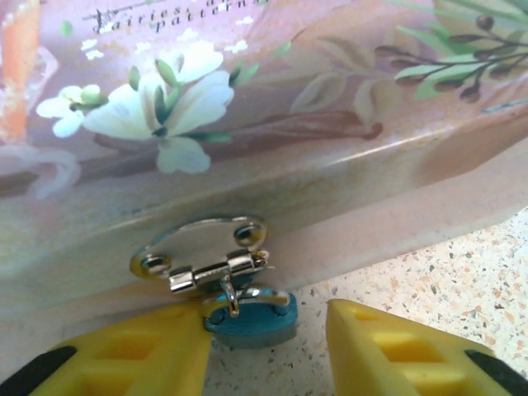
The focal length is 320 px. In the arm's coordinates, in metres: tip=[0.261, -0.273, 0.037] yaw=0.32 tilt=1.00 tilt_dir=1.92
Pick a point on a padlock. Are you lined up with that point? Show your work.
Padlock: at (247, 320)
Spot straight below the gripper: (268, 315)
Error right in the picture ≈ -0.005 m
Error up in the picture ≈ -0.003 m
Picture right, in the arm's axes = (cos(yaw), sin(yaw)) = (cos(0.32), sin(0.32)) = (0.949, 0.315)
Picture up, in the arm's axes = (-sin(yaw), cos(yaw)) = (-0.315, 0.949)
Move = error right × picture right + error up × picture up = -0.005 × (0.949, 0.315) + (-0.003) × (-0.315, 0.949) = (-0.004, -0.004) m
Target = tip + move = (0.261, -0.273) + (-0.004, -0.004) = (0.257, -0.277) m
Distance to move = √((-0.004)² + (-0.004)²) = 0.006 m
Lined up (within 0.02 m)? 0.006 < 0.02, so yes
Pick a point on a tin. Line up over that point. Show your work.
Tin: at (330, 124)
Spot straight below the gripper: (268, 315)
Error right in the picture ≈ 0.014 m
Error up in the picture ≈ 0.026 m
Picture right, in the arm's axes = (cos(yaw), sin(yaw)) = (cos(0.32), sin(0.32)) = (0.949, 0.315)
Picture up, in the arm's axes = (-sin(yaw), cos(yaw)) = (-0.315, 0.949)
Move = error right × picture right + error up × picture up = 0.014 × (0.949, 0.315) + 0.026 × (-0.315, 0.949) = (0.005, 0.029) m
Target = tip + move = (0.261, -0.273) + (0.005, 0.029) = (0.266, -0.244) m
Distance to move = √(0.005² + 0.029²) = 0.029 m
Lined up before moving (within 0.02 m)? 0.029 ≥ 0.02, so no
